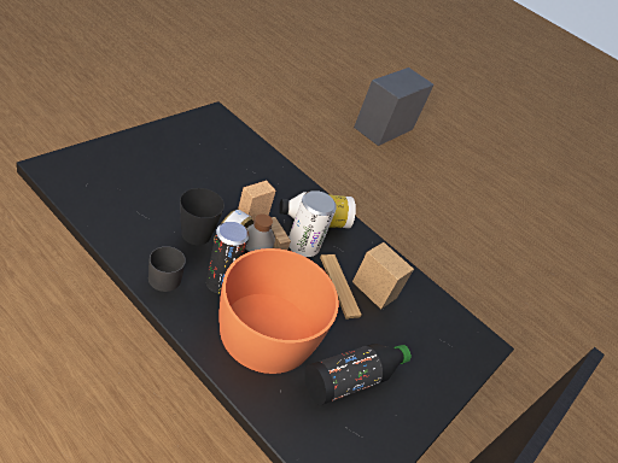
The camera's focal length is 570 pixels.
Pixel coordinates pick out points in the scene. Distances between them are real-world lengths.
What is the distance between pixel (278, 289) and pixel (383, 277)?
Approximately 19.1 cm
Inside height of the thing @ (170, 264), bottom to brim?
Approximately 4.8 cm
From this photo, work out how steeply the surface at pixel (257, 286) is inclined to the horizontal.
Approximately 80°
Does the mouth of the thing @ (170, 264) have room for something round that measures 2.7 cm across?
Yep
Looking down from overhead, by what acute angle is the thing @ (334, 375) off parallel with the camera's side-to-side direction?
Approximately 28°
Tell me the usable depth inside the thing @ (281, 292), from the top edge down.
Approximately 10.3 cm
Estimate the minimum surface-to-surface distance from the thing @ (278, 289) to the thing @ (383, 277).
Approximately 12.1 cm
